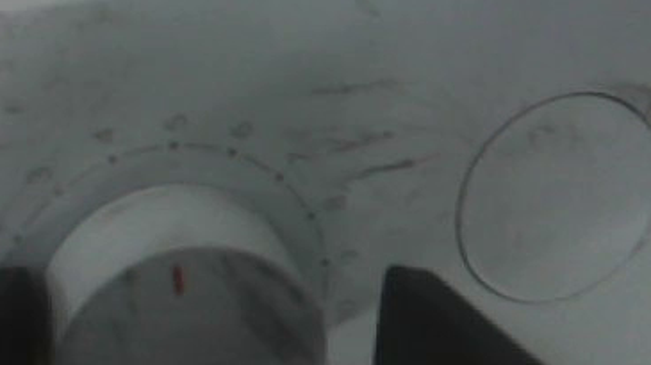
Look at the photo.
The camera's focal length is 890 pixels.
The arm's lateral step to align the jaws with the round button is 6 cm to the right.
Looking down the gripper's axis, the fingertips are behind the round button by 2 cm.
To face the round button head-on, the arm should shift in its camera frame up.
